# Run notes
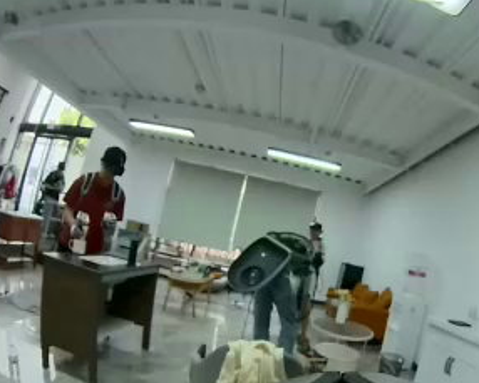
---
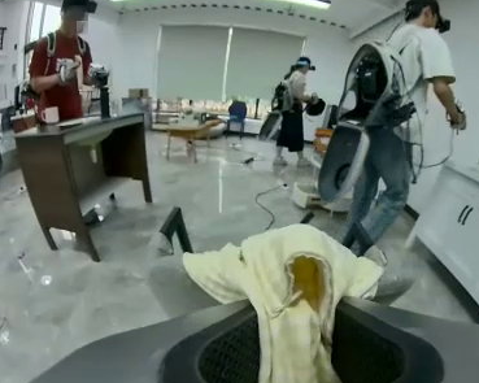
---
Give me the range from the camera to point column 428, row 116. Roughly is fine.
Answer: 137 cm
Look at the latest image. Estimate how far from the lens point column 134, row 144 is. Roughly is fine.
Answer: 150 cm
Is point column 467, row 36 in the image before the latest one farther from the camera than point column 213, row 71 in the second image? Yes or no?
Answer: no
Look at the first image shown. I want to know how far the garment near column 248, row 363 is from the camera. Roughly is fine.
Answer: 55 cm
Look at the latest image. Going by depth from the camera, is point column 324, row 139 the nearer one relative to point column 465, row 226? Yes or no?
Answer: no
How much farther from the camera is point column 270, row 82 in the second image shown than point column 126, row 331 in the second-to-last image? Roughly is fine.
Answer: 181 cm
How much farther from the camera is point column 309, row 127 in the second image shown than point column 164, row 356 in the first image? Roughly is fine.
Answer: 243 cm
